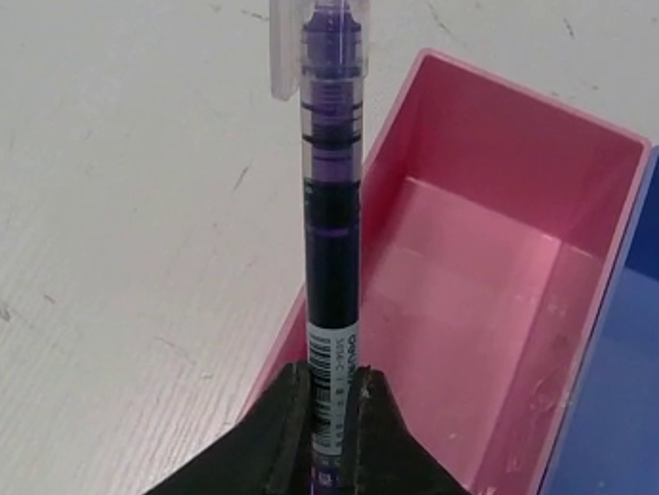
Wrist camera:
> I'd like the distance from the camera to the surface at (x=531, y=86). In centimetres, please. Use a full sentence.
The surface at (x=531, y=86) has a depth from the camera of 31.2 cm.
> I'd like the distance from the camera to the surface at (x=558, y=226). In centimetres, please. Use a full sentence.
The surface at (x=558, y=226) has a depth from the camera of 26.9 cm.
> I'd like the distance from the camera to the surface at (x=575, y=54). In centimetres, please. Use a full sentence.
The surface at (x=575, y=54) has a depth from the camera of 32.0 cm.
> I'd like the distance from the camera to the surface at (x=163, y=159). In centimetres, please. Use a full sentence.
The surface at (x=163, y=159) has a depth from the camera of 28.8 cm.
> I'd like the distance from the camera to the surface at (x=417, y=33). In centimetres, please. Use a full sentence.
The surface at (x=417, y=33) has a depth from the camera of 32.0 cm.
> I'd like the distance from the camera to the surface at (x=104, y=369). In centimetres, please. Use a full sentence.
The surface at (x=104, y=369) has a depth from the camera of 25.4 cm.
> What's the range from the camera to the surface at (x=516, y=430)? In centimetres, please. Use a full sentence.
Seen from the camera, the surface at (x=516, y=430) lies at a depth of 23.0 cm.
